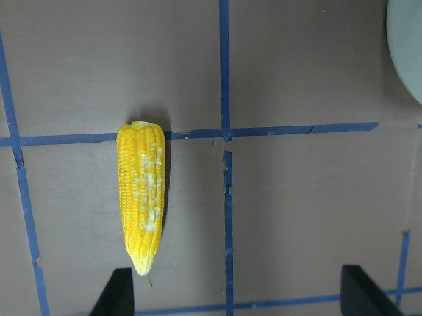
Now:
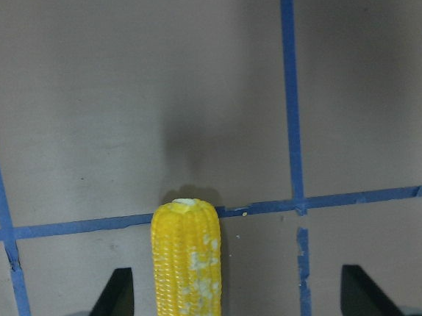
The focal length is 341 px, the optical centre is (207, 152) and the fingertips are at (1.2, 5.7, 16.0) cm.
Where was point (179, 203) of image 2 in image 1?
[136, 123]
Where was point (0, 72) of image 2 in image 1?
[13, 20]
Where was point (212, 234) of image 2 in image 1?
[158, 145]
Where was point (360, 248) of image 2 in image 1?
[269, 168]
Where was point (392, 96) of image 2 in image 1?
[298, 59]
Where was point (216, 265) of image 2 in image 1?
[160, 167]
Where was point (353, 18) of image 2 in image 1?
out of view
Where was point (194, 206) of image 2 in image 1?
[146, 125]
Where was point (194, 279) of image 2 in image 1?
[144, 173]
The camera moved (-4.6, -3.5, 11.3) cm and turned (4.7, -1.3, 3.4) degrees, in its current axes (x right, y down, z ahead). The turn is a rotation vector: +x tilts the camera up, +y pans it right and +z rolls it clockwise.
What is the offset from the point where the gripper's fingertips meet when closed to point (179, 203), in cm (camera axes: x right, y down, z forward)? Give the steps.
Match in image 1: (136, 123)
Lens distortion: small
Corrected for the turn = (136, 123) rotated by (-4.7, 1.3, -3.4) degrees = (143, 155)
Parallax in y = 155 - 203 = -48 px
Pixels from centre = 155 - 152 = 3 px
Depth = (focal length * move down - pixels from centre * move ahead) / parallax = (341 * (-3.5) - 3 * 11.3) / (-48) = (-1193.5 - 33.9) / (-48) = -1227.4 / (-48) = 25.6 cm
Right of the camera = (x - centre x) * depth / focal length = (179 - 207) * 25.6 / 341 = -2.1 cm
Down from the camera = (y - centre y) * depth / focal length = (203 - 152) * 25.6 / 341 = 3.8 cm
Offset = (right, down, depth) - fingertips = (-2.1, 3.8, 25.6) - (1.2, 5.7, 16.0) = (-3.3, -1.9, 9.6) cm
Is that point where the fingertips would close? no
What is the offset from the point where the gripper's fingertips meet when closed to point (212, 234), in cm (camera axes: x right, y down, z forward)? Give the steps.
Match in image 1: (158, 145)
Lens distortion: small
Corrected for the turn = (158, 145) rotated by (-4.7, 1.3, -3.4) degrees = (166, 176)
Parallax in y = 176 - 234 = -58 px
Pixels from centre = 176 - 152 = 24 px
Depth = (focal length * move down - pixels from centre * move ahead) / parallax = (341 * (-3.5) - 24 * 11.3) / (-58) = (-1193.5 - 271.2) / (-58) = -1464.7 / (-58) = 25.3 cm
Right of the camera = (x - centre x) * depth / focal length = (212 - 207) * 25.3 / 341 = 0.4 cm
Down from the camera = (y - centre y) * depth / focal length = (234 - 152) * 25.3 / 341 = 6.1 cm
Offset = (right, down, depth) - fingertips = (0.4, 6.1, 25.3) - (1.2, 5.7, 16.0) = (-0.8, 0.4, 9.3) cm
Is that point where the fingertips would close? no
